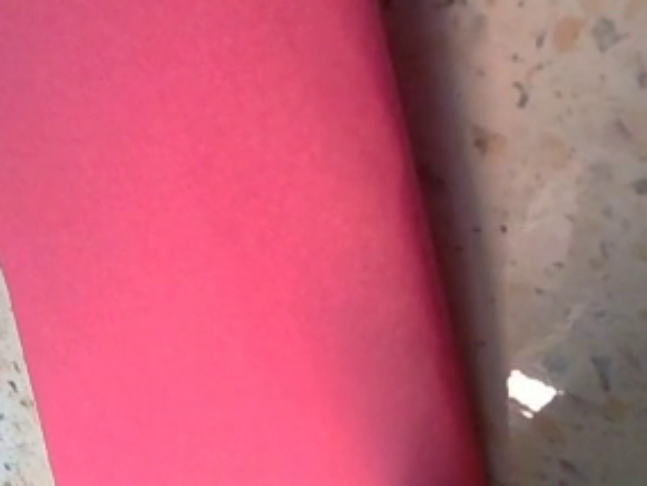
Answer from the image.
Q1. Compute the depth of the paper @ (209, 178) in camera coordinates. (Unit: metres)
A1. 0.096m

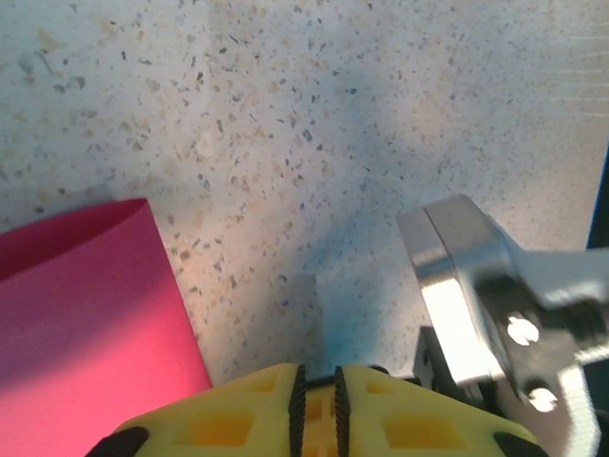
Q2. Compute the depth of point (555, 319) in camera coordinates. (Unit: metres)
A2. 0.089m

